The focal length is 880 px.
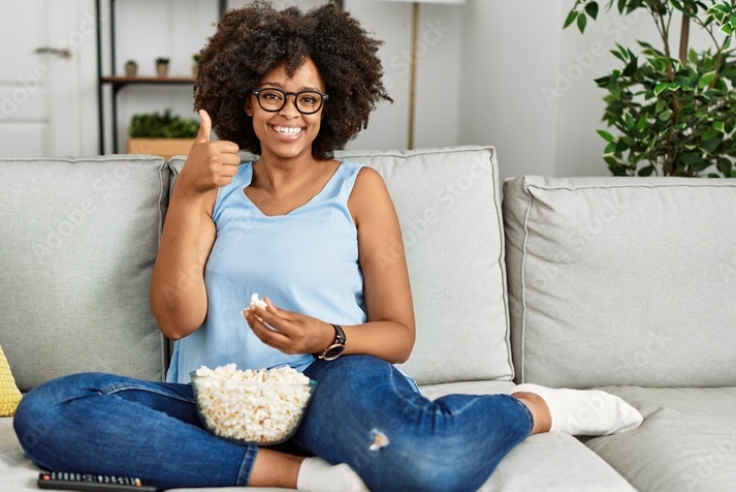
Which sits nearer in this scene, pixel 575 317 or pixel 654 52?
pixel 575 317

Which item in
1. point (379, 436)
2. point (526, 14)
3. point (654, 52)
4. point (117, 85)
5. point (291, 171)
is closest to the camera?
point (379, 436)

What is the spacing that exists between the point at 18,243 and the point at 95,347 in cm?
24

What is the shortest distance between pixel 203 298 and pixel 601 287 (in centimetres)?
76

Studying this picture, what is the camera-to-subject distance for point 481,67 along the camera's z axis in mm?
3740

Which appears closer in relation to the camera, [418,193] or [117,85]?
[418,193]

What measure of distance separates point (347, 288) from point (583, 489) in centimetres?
49

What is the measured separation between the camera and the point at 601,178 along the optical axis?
1824 mm

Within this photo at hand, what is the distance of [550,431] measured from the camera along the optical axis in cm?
146

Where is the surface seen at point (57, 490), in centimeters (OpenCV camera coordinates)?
(-43, 34, 119)

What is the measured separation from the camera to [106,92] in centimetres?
392

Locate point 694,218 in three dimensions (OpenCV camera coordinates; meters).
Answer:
(0.63, -0.05, 1.76)

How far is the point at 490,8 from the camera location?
3578 mm

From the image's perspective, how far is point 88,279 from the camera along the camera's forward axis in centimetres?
159

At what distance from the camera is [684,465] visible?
1.32m

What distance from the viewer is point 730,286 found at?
1.74 meters

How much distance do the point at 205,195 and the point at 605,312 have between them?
79 centimetres

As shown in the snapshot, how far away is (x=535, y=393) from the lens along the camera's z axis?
58.6 inches

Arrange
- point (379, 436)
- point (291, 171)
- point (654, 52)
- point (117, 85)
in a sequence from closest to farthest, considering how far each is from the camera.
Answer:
point (379, 436)
point (291, 171)
point (654, 52)
point (117, 85)

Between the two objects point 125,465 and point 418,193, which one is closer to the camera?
point 125,465

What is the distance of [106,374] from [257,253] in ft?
1.03

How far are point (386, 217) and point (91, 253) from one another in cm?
55

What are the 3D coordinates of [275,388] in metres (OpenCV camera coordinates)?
(-0.13, 0.19, 1.19)
